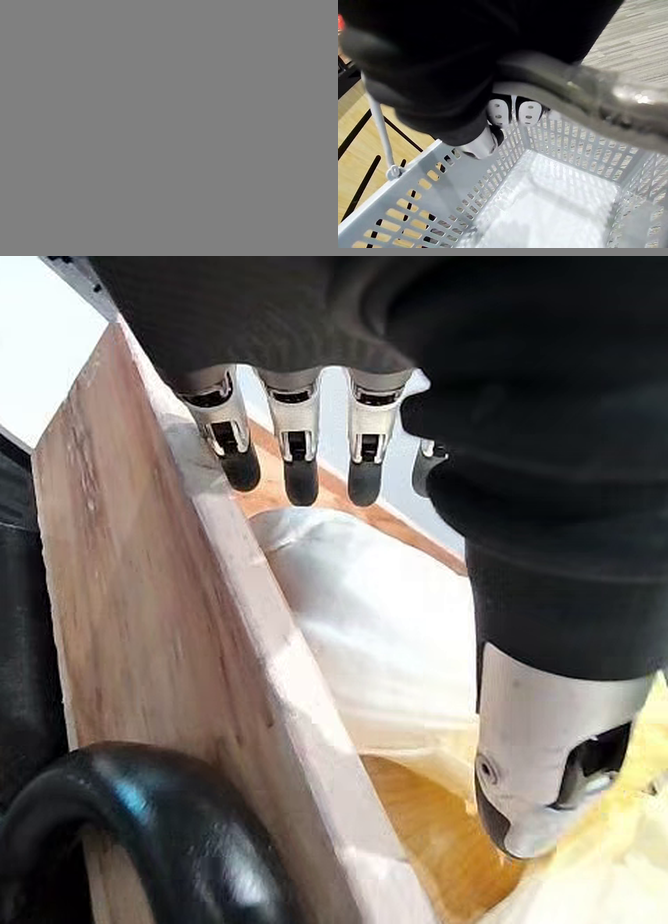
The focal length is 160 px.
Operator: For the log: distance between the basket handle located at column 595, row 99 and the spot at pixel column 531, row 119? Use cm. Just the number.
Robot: 4.4
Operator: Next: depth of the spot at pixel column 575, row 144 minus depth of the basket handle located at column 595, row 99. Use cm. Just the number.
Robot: 22.3
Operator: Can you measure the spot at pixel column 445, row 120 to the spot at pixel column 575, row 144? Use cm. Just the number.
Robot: 27.1
